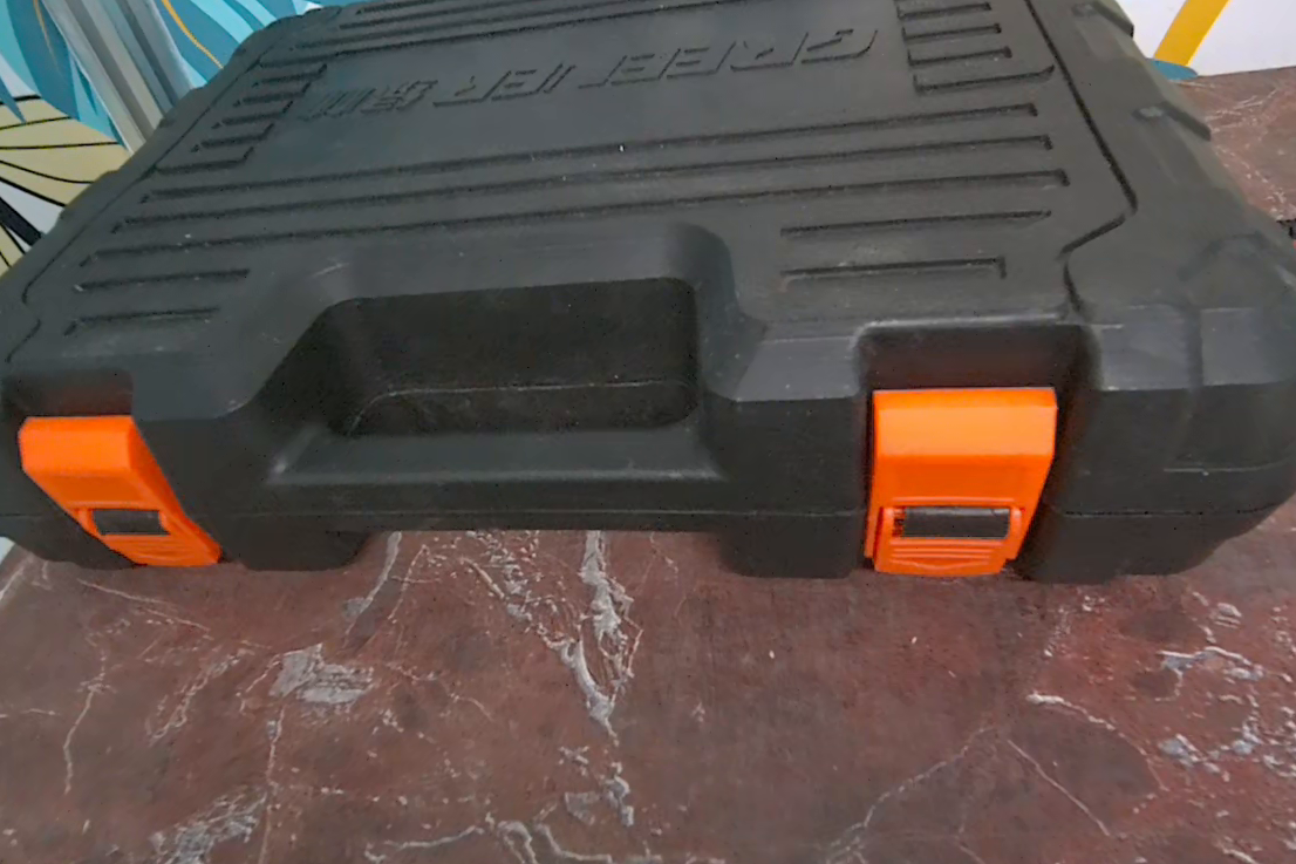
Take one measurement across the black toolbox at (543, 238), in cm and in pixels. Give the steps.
Actual size ≈ 34.5 cm
Edge pixels: (54, 231), (1291, 249)
Apparent size = √((1291 - 54)² + (249 - 231)²) = 1237 px
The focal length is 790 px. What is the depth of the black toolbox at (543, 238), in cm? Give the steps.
Distance from the camera = focal length · actual size / apparent size = 790 · 34.5 / 1237 = 22.0 cm
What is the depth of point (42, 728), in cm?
23.1
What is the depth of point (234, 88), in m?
0.328
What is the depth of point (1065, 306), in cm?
16.1
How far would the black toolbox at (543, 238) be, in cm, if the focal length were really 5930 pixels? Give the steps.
Distance from the camera = focal length · actual size / apparent size = 5930 · 34.5 / 1237 = 165.4 cm
